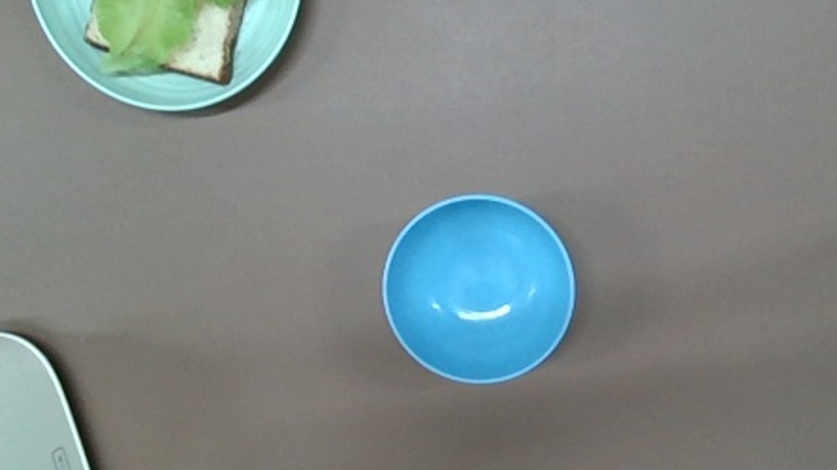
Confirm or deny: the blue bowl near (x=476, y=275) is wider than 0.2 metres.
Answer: Nope.
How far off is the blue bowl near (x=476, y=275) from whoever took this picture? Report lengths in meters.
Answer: 0.548 metres.
